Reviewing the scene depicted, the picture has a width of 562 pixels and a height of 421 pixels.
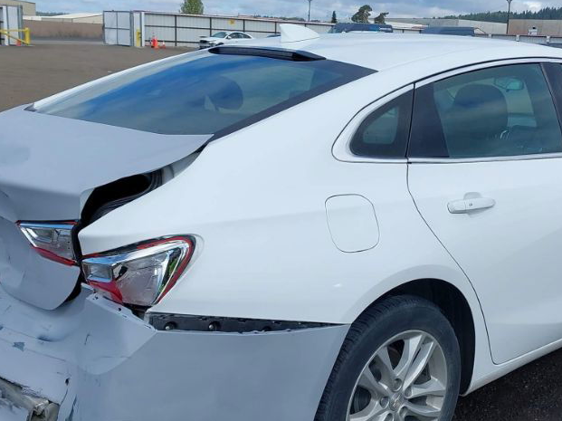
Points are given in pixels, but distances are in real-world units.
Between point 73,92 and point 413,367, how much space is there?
6.50 feet

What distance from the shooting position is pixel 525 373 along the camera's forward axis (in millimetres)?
3817

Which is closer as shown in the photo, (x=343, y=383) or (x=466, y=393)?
(x=343, y=383)

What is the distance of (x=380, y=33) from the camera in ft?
13.2

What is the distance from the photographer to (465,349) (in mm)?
2948

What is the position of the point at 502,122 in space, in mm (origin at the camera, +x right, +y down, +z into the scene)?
(949, -376, 3162)

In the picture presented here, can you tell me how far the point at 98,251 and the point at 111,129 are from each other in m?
0.76

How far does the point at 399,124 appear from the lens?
2.75 metres

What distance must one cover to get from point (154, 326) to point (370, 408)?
3.06 feet

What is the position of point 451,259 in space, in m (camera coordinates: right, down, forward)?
(0.61, 0.18, 2.66)

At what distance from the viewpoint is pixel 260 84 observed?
3.01 metres

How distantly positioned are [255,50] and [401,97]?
3.12ft

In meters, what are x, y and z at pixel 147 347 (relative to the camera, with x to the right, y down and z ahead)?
(-0.36, 0.37, 2.07)

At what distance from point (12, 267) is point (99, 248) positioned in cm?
50

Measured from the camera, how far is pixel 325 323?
7.54ft

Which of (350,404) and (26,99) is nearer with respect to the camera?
(350,404)

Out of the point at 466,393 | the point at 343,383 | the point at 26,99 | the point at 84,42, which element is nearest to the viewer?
the point at 343,383

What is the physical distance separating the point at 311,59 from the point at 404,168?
0.77 metres

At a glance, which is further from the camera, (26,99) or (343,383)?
(26,99)

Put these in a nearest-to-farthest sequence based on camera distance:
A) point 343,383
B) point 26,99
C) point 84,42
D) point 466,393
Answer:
point 343,383, point 466,393, point 26,99, point 84,42

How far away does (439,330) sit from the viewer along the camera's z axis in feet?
8.97

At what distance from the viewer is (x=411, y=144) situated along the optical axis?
2736 millimetres

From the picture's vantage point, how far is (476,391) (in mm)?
3626
